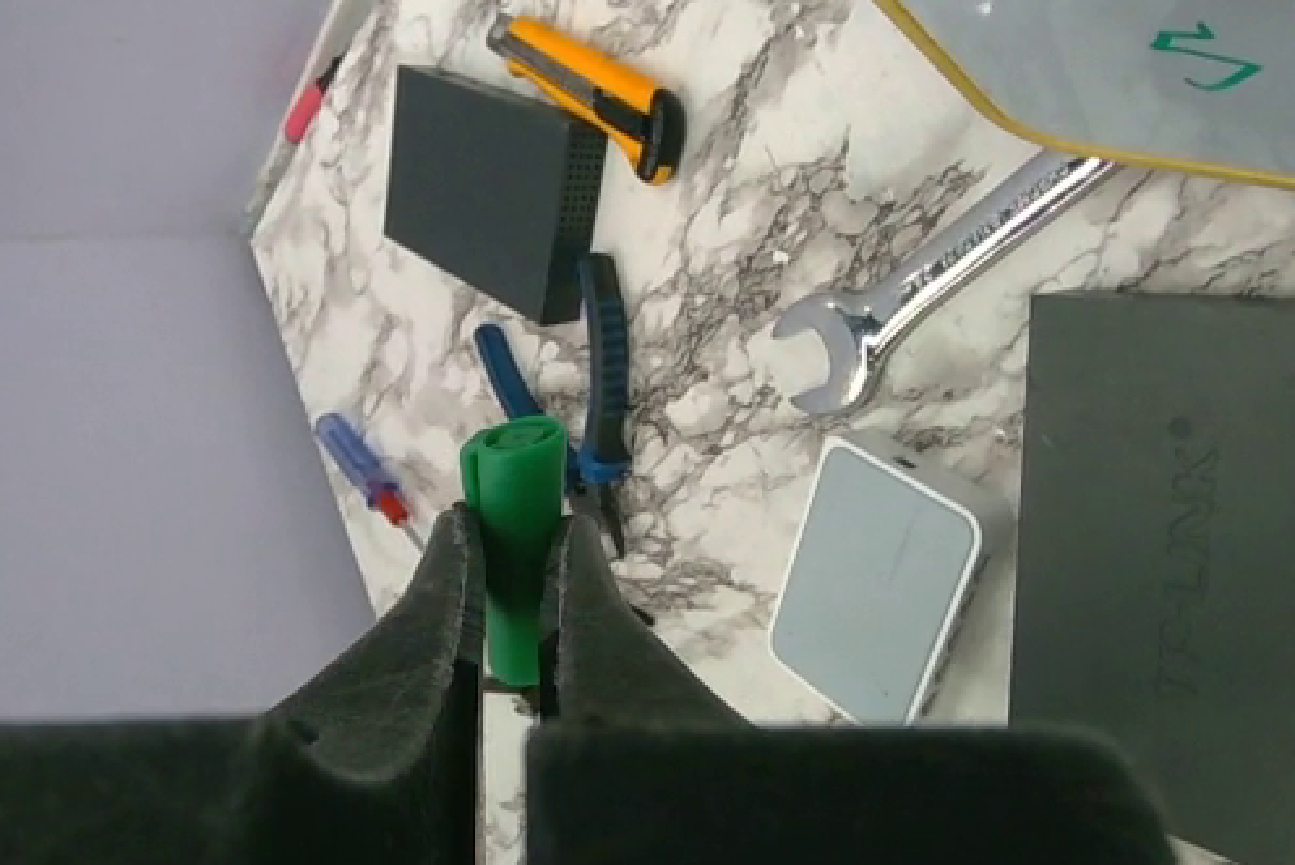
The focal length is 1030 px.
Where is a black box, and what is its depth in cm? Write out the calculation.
Position in the image: (1210, 557)
Edges: (1199, 842), (1229, 299)
Size in pixels = √((1229 - 1199)² + (842 - 299)²) = 544 px
True size ≈ 15.7 cm
Depth = focal length × true size / size in pixels = 1030 × 15.7 / 544 = 29.7 cm
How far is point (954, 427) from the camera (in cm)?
36.6
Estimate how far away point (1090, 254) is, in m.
0.32
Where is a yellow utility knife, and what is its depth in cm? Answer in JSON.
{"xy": [601, 90], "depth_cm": 46.4}
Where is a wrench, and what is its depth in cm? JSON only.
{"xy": [857, 325], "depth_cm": 38.2}
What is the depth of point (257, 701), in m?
0.72
